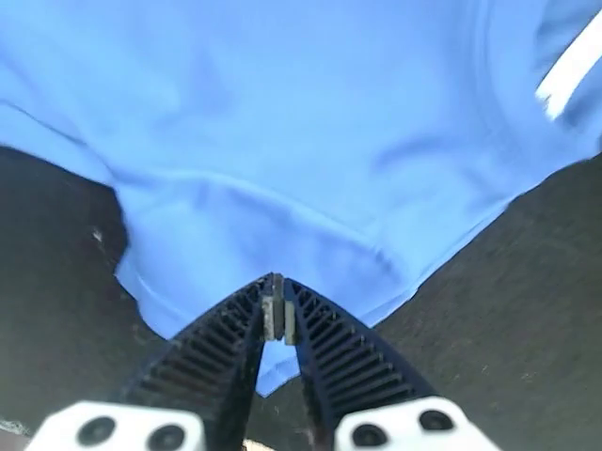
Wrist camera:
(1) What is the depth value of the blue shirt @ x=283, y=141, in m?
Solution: About 0.186m.
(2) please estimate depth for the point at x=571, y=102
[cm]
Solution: Depth: 17.7cm.
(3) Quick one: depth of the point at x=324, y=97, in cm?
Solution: Approximately 17.8cm.
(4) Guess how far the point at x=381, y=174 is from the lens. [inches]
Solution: I'd say 7.5in.
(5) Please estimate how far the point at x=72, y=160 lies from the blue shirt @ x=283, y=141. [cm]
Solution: It comes to 9.6cm.
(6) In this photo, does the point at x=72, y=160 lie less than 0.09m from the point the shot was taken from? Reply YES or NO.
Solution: NO.
